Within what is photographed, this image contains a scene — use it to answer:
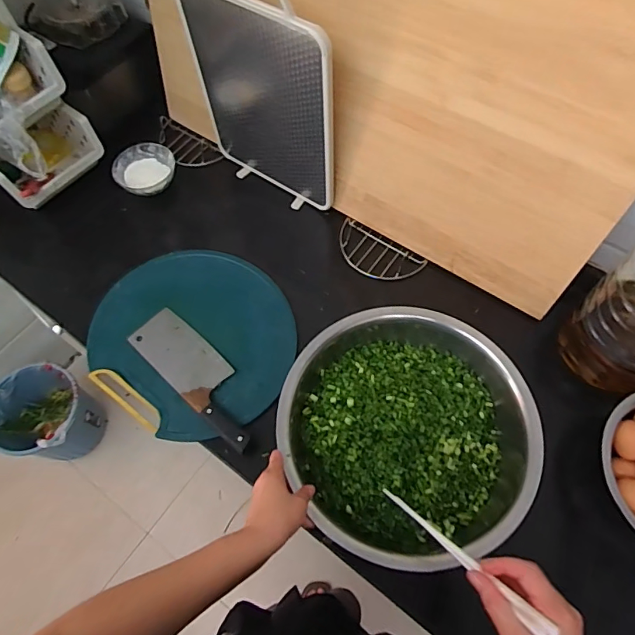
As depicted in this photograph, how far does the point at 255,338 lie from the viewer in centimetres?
80.9

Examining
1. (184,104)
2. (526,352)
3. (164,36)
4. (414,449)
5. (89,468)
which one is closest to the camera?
(414,449)

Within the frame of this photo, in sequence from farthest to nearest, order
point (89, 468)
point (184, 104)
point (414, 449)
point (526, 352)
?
point (89, 468)
point (184, 104)
point (526, 352)
point (414, 449)

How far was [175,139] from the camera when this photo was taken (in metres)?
1.03

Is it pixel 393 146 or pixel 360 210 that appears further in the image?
pixel 360 210

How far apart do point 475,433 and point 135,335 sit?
566 mm

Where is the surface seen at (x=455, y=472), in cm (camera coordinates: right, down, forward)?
(18.3, 20.6, 61.5)

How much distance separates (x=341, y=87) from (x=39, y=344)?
1.24 m

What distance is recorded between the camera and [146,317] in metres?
0.81

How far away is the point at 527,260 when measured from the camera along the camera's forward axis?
72.8 cm

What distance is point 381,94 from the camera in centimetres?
69.3

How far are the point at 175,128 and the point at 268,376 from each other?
24.97 inches

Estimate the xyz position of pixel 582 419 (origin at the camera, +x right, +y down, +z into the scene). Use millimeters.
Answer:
(432, 167, 756)

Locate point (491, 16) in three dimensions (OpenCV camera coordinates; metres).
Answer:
(0.203, -0.353, 0.543)

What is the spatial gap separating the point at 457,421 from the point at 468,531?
141 millimetres

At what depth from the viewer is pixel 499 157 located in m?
0.65

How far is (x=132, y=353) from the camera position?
77.4 centimetres

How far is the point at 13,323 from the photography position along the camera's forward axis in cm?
132.6

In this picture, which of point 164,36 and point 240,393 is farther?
point 164,36

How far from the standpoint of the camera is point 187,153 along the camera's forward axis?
1.00 metres

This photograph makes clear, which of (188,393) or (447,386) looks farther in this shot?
(188,393)

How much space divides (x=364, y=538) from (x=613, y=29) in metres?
0.66

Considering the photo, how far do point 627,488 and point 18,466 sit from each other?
1500 mm
